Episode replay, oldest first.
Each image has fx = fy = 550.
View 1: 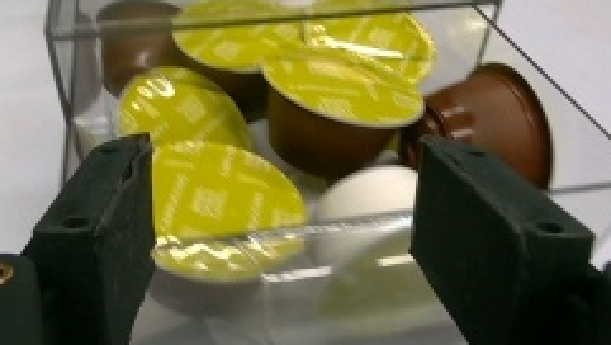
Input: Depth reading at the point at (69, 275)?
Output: 2.9 inches
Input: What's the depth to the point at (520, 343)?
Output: 3.3 inches
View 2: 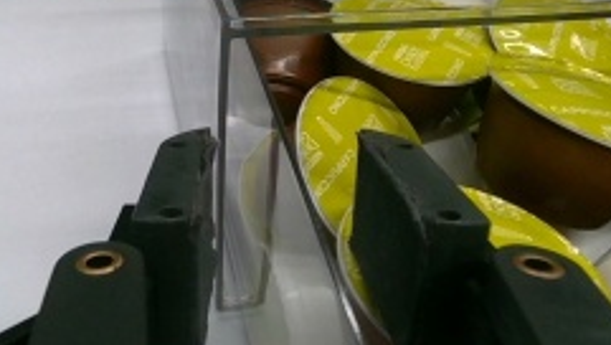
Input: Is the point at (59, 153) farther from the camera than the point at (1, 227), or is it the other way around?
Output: the point at (59, 153)
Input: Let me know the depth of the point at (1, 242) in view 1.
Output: 10.8 inches
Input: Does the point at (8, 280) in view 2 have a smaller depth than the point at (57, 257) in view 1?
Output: no
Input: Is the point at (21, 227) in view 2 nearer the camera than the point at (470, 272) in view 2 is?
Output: no
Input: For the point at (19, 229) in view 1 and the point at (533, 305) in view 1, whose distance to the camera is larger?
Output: the point at (19, 229) in view 1
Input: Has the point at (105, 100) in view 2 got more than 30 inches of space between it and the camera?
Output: no
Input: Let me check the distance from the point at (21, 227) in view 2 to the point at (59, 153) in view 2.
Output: 2.4 inches
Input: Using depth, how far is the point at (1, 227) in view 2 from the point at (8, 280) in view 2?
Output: 1.3 inches
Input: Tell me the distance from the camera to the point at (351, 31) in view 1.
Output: 11.0 inches
